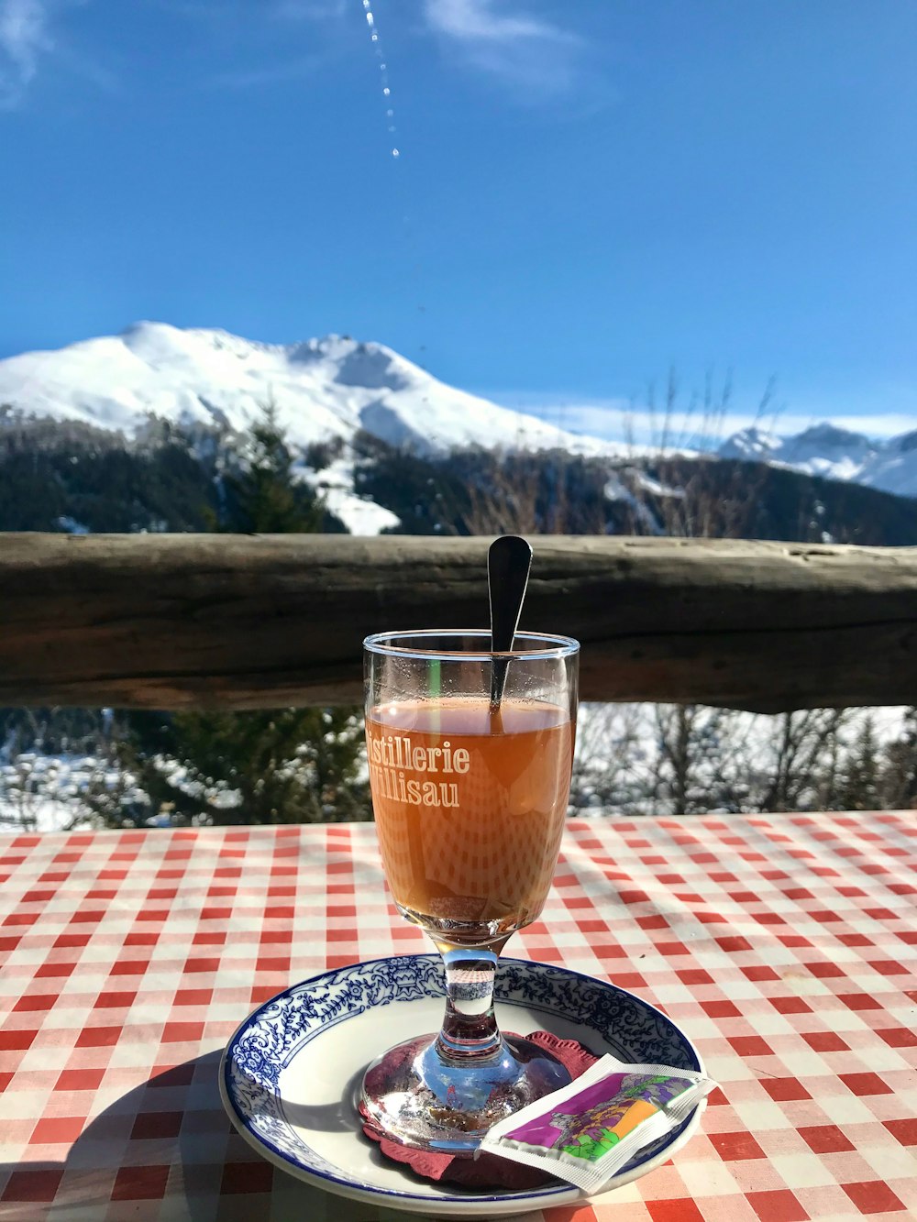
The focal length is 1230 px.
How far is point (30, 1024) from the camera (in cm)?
41.0
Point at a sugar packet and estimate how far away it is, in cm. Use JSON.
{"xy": [598, 1119], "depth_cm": 32.6}
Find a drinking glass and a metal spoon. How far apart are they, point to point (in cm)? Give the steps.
Drinking glass: pixel (466, 857), depth ≈ 38.0 cm
Metal spoon: pixel (505, 602), depth ≈ 39.5 cm
Offset across the image ≈ 8.0 cm
Depth offset = 39.5 - 38.0 = 1.5 cm
Total distance = √(offset across the image² + depth offset²) = √(8.0² + 1.5²) = 8.1 cm
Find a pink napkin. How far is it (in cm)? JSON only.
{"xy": [486, 1161], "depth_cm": 31.8}
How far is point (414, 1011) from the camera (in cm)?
40.8
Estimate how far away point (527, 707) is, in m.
0.38
